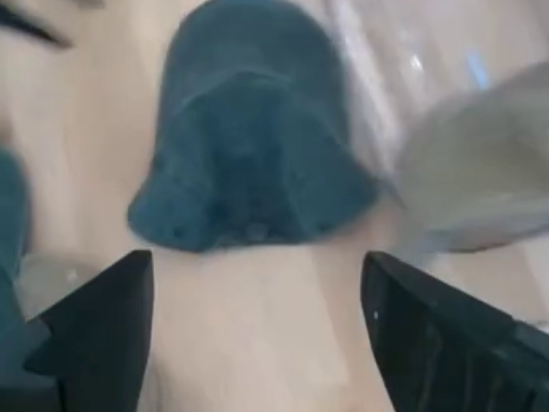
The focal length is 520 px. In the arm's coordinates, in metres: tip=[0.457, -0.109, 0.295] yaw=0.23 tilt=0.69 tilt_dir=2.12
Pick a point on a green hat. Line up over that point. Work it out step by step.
Green hat: at (260, 180)
Going straight down, the gripper lands at: (319, 337)
Gap right in the image: about -0.037 m
Gap up in the image: about 0.119 m
Image right, in the arm's axes = (cos(yaw), sin(yaw)) = (cos(0.23), sin(0.23)) = (0.974, 0.228)
Image up, in the arm's axes = (-sin(yaw), cos(yaw)) = (-0.228, 0.974)
Move = gap right * image right + gap up * image up = -0.037 * (0.974, 0.228) + 0.119 * (-0.228, 0.974) = (-0.063, 0.107) m
New position = tip + move = (0.457, -0.109) + (-0.063, 0.107) = (0.394, -0.002) m
Distance to move = sqrt((-0.063)^2 + 0.107^2) = 0.124 m
Lined up before the move (within 0.02 m)? 0.124 >= 0.02, so no
